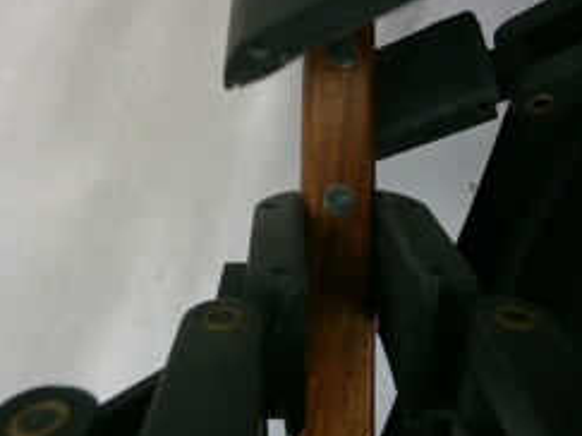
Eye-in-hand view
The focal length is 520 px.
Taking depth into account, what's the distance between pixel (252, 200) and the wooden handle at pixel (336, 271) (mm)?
79 millimeters
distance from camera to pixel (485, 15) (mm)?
172 millimeters
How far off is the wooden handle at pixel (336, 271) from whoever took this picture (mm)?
88 millimeters
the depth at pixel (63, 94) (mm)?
150 millimeters
